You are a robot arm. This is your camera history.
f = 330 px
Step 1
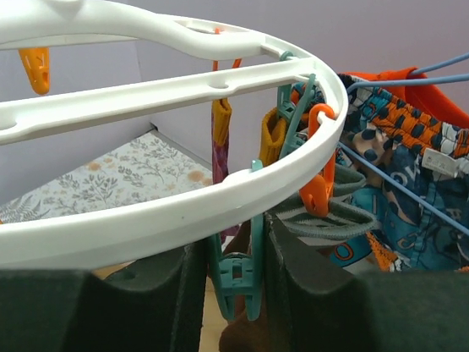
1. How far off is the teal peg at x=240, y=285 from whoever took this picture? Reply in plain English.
The distance between the lens and the teal peg at x=240, y=285 is 12 cm.
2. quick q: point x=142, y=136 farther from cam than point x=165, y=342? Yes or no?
yes
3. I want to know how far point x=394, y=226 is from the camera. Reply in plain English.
The scene depth at point x=394, y=226 is 28 cm.
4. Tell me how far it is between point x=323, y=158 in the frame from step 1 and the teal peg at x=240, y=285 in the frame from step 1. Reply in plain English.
As the crow flies, point x=323, y=158 in the frame from step 1 to the teal peg at x=240, y=285 in the frame from step 1 is 6 cm.
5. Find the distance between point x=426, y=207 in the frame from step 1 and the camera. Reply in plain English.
Judging by eye, point x=426, y=207 in the frame from step 1 is 25 cm from the camera.
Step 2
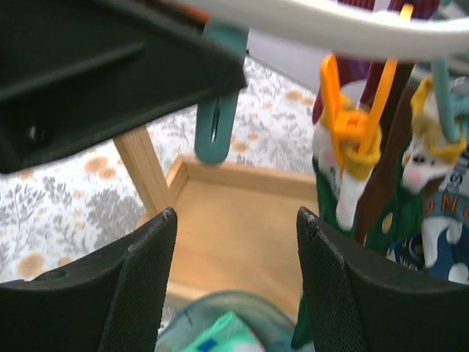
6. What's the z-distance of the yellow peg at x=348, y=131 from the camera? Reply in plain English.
Seen from the camera, the yellow peg at x=348, y=131 lies at a depth of 15 cm.
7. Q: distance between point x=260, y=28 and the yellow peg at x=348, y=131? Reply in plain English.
A string stretched from point x=260, y=28 to the yellow peg at x=348, y=131 would measure 7 cm.
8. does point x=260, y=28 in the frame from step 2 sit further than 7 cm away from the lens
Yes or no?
yes
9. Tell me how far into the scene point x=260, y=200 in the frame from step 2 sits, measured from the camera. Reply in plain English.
Along the camera's viewing axis, point x=260, y=200 in the frame from step 2 is 56 cm out.
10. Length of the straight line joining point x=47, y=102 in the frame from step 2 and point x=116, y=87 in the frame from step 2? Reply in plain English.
The direct distance between point x=47, y=102 in the frame from step 2 and point x=116, y=87 in the frame from step 2 works out to 2 cm.
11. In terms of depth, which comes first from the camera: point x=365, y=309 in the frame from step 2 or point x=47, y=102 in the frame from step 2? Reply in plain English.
Looking at point x=365, y=309 in the frame from step 2 and point x=47, y=102 in the frame from step 2, the camera sits closer to point x=365, y=309 in the frame from step 2.
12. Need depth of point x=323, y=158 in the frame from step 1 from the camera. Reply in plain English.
Point x=323, y=158 in the frame from step 1 lies at roughly 13 cm from the camera.
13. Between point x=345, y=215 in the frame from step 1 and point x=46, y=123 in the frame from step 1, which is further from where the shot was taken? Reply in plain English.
Of point x=46, y=123 in the frame from step 1 and point x=345, y=215 in the frame from step 1, the one with the larger depth is point x=345, y=215 in the frame from step 1.
